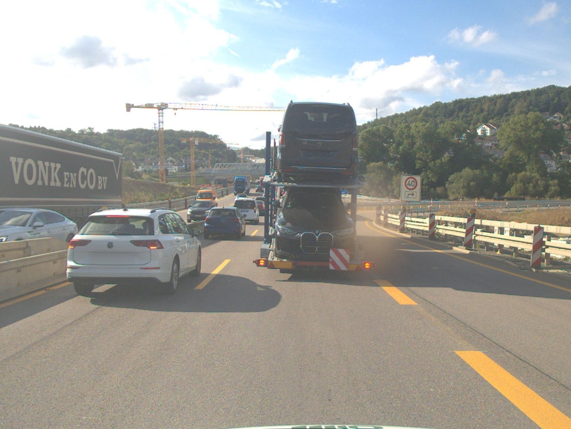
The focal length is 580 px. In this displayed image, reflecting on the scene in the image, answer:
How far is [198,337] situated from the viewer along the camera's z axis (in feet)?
22.7

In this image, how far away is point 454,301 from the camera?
9.72 m

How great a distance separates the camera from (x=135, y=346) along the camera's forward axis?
259 inches

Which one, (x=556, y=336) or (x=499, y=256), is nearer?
(x=556, y=336)

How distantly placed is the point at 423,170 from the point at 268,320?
97.0ft

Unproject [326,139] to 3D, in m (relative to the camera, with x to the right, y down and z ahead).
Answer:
(0.91, -1.59, 12.79)

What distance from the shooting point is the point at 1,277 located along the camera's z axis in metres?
9.00

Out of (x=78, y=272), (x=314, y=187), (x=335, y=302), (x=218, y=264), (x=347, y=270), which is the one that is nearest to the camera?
(x=78, y=272)

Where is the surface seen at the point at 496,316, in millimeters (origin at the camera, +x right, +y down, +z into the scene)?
(3125, 1440, 8443)

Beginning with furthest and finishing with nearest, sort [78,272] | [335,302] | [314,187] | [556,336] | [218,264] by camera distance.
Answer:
1. [218,264]
2. [314,187]
3. [335,302]
4. [78,272]
5. [556,336]

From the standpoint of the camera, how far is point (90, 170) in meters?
27.3

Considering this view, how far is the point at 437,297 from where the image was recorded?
10.1 meters

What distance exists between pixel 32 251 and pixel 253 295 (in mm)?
4901

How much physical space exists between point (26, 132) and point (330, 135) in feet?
44.4

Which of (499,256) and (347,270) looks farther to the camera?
(499,256)

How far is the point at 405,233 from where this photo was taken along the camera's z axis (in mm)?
31425

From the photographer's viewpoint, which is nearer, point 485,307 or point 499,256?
point 485,307

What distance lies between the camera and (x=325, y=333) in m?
7.12

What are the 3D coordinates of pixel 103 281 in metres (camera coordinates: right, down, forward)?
(-2.81, 0.98, 9.00)

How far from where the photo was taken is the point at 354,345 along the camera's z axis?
6.55m

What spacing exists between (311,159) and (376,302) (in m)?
4.21

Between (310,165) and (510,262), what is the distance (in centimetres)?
767

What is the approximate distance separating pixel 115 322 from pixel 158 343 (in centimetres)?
137
